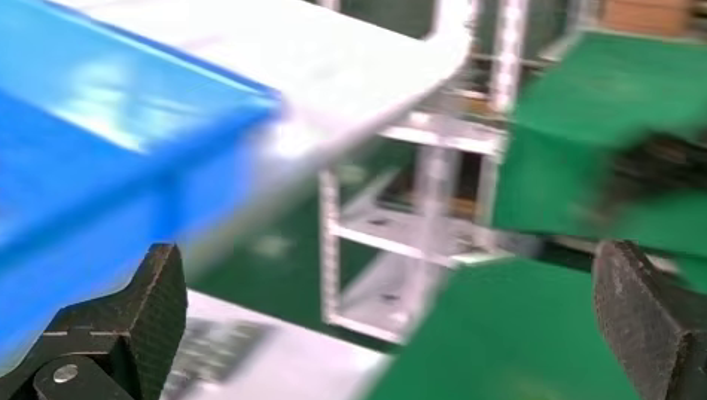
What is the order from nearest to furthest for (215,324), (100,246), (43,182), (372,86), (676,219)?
(100,246)
(43,182)
(372,86)
(215,324)
(676,219)

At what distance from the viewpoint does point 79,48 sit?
39.4cm

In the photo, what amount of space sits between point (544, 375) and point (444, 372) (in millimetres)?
99

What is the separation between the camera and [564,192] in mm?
1375

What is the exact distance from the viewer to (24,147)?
38.2 centimetres

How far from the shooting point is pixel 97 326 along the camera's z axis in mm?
118

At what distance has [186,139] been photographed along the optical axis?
0.963 feet

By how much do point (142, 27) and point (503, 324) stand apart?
19.38 inches

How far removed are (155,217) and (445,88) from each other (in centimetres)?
37.7

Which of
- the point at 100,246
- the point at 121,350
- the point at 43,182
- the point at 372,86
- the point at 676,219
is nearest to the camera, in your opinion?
the point at 121,350

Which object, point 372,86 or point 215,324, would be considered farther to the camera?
point 215,324

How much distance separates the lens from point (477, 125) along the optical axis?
149.3 centimetres

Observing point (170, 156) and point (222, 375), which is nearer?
point (170, 156)

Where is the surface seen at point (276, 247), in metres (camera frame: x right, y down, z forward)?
(-0.285, 0.176, 2.376)

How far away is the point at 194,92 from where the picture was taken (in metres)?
0.360

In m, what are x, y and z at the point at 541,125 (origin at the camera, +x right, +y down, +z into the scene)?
(0.383, -0.152, 1.334)

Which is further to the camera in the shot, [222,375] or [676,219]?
[676,219]

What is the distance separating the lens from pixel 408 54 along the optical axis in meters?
0.638

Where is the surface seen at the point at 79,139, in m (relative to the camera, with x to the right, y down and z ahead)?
(-0.170, -0.038, 0.400)

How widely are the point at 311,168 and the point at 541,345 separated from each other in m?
0.381

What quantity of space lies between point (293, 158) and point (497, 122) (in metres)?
1.090

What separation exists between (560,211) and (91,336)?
1369mm

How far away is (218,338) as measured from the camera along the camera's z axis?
2.600 feet
